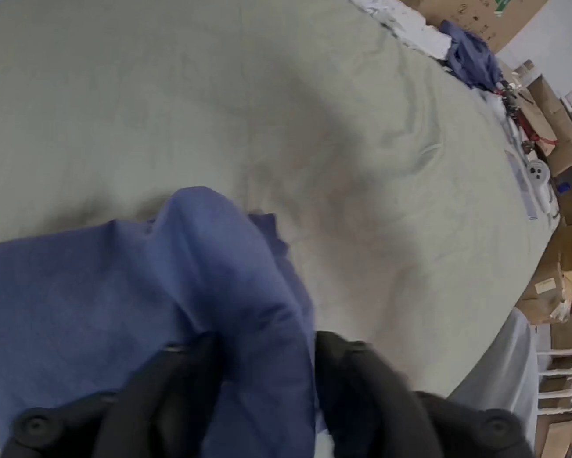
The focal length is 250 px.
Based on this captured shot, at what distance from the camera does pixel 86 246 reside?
0.383ft

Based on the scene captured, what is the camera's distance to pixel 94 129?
14.9cm

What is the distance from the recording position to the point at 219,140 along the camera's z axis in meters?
0.178

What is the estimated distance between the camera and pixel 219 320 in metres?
0.114

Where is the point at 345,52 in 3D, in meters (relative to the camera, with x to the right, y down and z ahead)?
(0.085, -0.238, 0.279)

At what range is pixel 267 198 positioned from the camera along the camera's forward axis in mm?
176

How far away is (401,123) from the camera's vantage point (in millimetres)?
258

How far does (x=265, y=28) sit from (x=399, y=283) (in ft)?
1.074

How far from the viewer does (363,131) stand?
230 mm

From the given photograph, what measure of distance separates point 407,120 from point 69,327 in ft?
1.214

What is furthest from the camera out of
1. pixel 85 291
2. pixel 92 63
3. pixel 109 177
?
pixel 92 63

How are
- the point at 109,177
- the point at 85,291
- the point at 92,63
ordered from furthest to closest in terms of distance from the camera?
1. the point at 92,63
2. the point at 109,177
3. the point at 85,291

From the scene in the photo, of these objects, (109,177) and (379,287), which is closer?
(109,177)

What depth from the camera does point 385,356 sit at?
0.169 metres

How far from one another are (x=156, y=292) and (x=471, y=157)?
418 millimetres

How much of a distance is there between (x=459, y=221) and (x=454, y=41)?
1.581ft

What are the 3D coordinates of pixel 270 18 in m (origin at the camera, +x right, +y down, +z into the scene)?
(-0.016, -0.291, 0.263)

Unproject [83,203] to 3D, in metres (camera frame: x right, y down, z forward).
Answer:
(-0.139, -0.017, 0.133)

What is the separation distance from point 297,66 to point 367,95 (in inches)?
3.42

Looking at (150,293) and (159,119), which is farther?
(159,119)

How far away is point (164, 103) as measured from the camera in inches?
6.85

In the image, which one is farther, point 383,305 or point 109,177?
point 383,305

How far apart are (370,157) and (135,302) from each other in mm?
220
